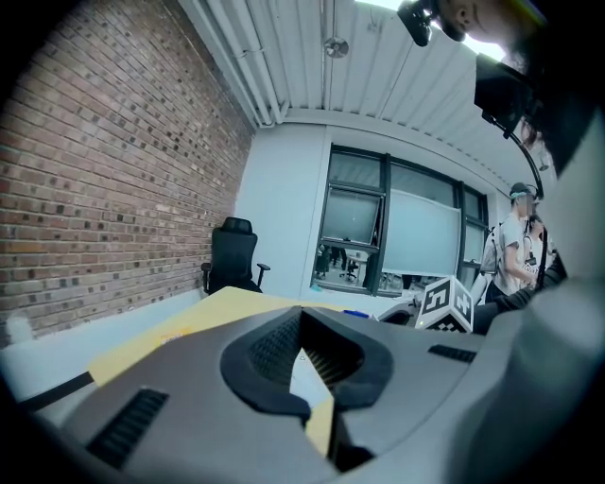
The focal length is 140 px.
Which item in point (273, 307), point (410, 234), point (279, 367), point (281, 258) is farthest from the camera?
point (410, 234)

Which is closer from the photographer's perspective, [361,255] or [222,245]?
[222,245]

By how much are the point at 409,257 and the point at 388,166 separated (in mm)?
1491

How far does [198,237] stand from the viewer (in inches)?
48.77

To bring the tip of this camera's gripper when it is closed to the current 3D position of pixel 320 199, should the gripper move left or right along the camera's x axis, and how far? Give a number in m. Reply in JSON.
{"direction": "right", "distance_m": 0.247}

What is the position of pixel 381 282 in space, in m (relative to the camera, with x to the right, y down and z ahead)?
(1.240, 0.654, 1.975)

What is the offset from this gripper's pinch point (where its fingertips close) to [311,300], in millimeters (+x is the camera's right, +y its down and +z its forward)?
(135, 737, 1665)

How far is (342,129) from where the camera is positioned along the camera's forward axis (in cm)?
174.4

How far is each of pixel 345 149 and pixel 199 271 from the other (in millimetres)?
2661

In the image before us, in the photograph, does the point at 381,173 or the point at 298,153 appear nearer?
the point at 298,153

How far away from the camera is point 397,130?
1.565m

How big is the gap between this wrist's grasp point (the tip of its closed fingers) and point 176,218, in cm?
134.0

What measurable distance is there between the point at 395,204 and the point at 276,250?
1921 mm

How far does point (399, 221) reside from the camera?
6.395 feet

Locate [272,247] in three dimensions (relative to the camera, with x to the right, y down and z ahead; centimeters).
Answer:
(-34.6, 9.5, 175.9)

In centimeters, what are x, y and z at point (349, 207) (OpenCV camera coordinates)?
(73.6, -48.5, 206.7)

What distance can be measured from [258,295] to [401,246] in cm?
219.3

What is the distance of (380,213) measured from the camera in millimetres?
1993

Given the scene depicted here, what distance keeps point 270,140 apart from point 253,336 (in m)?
2.336

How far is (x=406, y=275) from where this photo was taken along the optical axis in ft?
6.414

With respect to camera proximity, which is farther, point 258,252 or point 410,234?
point 410,234

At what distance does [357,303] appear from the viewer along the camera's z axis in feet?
5.769

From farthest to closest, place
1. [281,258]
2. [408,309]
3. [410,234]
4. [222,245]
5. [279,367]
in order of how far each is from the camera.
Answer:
[410,234] → [281,258] → [222,245] → [408,309] → [279,367]

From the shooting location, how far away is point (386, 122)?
1.575 m

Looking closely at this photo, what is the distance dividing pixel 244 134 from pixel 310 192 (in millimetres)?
1206

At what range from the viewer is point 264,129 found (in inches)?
72.00

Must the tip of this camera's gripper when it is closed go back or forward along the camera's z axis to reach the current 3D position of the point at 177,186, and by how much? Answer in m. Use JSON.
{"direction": "forward", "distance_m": 0.780}
